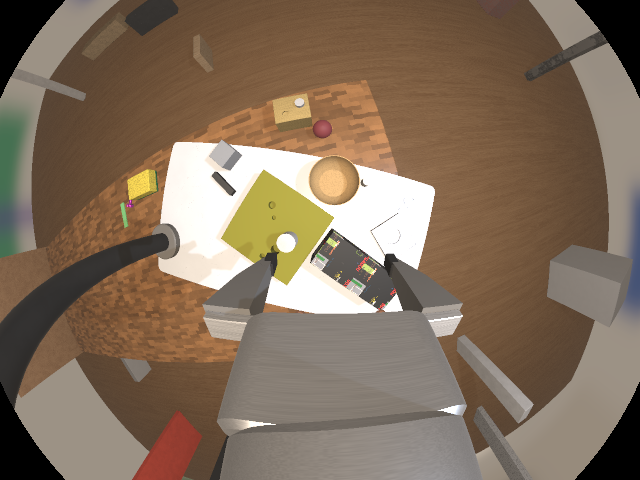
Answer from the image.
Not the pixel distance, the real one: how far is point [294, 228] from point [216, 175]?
8 inches
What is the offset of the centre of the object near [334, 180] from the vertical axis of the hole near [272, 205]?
5 inches
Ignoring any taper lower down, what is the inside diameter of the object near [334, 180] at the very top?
4 inches
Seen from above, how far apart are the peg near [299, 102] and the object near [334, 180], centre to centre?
7 inches
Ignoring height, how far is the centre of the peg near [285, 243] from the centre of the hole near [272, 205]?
3 inches
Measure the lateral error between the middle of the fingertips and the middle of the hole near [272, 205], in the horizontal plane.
4 inches
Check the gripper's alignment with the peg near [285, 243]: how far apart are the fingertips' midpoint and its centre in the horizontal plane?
3 inches
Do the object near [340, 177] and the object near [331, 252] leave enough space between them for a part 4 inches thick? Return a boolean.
false
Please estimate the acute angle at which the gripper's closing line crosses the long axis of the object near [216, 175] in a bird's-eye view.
44°
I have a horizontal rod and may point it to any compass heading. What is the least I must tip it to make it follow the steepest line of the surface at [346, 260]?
0°
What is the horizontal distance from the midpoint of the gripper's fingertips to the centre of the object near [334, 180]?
4 inches
